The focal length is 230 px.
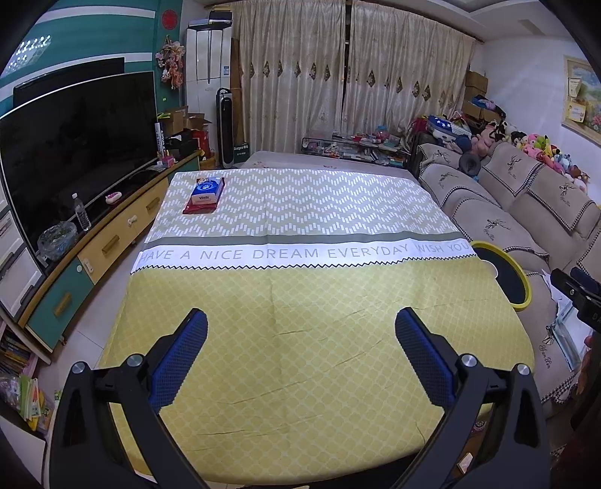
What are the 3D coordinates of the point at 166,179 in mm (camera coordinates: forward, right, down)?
(1557, -1048, -546)

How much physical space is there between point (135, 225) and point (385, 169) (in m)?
2.367

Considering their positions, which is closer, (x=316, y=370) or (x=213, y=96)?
(x=316, y=370)

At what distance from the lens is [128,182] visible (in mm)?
1347

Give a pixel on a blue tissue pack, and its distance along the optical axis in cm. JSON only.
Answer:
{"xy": [207, 190], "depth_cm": 41.3}

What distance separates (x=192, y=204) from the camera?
418 millimetres

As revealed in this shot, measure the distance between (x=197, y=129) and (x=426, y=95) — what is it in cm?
265.5

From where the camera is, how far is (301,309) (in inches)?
10.08

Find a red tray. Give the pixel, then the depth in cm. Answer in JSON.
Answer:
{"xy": [195, 209], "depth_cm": 40.9}

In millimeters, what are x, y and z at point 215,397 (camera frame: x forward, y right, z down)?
(171, -77, 137)

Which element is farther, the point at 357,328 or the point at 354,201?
the point at 354,201

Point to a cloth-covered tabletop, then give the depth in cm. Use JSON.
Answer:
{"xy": [301, 339], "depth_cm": 22.7}

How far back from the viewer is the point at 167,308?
9.47 inches

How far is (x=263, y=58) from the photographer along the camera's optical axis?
2.036 m

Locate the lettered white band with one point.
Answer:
(286, 254)

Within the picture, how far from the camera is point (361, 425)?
15.6 cm

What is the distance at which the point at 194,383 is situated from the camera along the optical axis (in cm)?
17.7

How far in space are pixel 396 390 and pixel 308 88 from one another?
293.3 cm

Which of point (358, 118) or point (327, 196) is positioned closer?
point (327, 196)

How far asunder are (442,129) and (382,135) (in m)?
0.808

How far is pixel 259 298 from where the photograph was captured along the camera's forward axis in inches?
10.42
